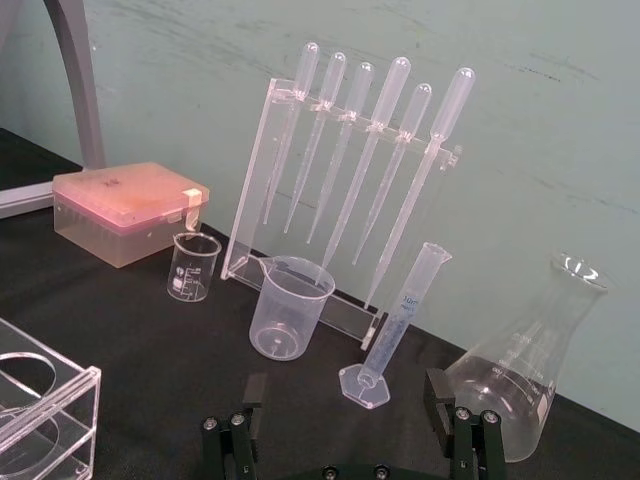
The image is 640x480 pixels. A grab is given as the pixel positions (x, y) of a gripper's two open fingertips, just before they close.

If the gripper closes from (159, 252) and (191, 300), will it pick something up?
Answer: Yes

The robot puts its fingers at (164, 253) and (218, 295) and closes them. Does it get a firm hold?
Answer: Yes

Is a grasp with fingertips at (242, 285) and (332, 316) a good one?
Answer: Yes

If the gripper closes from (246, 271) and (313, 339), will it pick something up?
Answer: Yes

